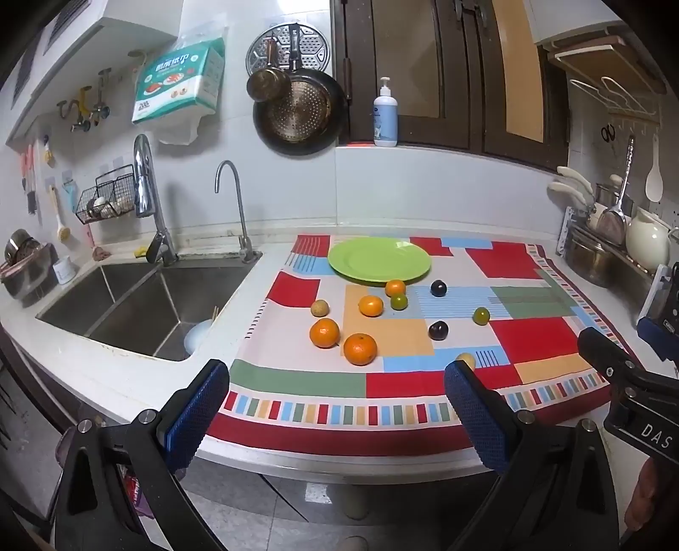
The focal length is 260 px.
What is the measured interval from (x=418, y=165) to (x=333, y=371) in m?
0.516

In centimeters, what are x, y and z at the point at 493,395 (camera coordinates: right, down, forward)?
(5.6, 3.9, 7.5)

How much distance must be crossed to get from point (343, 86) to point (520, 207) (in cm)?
57.5

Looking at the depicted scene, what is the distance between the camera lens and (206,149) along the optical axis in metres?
0.566

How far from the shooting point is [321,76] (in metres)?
0.441

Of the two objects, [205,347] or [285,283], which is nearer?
[205,347]

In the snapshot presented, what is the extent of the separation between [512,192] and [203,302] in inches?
35.90

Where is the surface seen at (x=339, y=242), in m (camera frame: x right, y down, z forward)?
(0.007, -0.110, 0.636)

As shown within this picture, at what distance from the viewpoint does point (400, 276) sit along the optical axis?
480 millimetres

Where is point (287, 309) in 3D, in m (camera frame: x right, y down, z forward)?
(-0.079, 0.035, 0.416)

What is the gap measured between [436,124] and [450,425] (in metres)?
0.678

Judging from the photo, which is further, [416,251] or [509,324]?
[416,251]

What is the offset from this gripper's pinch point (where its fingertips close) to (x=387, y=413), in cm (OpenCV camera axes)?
(5.4, 9.9, 12.0)

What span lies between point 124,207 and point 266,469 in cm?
83.4

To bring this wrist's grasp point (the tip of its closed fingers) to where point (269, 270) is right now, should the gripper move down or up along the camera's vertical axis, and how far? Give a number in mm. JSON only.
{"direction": "up", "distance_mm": 71}

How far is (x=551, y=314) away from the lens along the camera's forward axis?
36.8cm

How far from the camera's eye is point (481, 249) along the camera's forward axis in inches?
23.91

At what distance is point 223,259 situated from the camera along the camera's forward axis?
0.639m

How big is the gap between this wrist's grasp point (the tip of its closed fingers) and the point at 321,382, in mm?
179

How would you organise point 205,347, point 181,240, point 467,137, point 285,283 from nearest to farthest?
1. point 205,347
2. point 285,283
3. point 467,137
4. point 181,240

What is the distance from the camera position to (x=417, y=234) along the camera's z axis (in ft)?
2.097

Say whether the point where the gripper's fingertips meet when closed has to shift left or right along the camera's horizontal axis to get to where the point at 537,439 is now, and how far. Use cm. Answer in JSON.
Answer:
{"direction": "right", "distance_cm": 6.0}

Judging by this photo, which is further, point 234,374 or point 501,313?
point 501,313

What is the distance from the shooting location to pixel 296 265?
0.535m

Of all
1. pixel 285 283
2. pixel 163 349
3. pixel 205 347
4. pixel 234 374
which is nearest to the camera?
pixel 234 374

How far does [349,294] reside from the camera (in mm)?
452

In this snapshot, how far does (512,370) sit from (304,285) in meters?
0.374
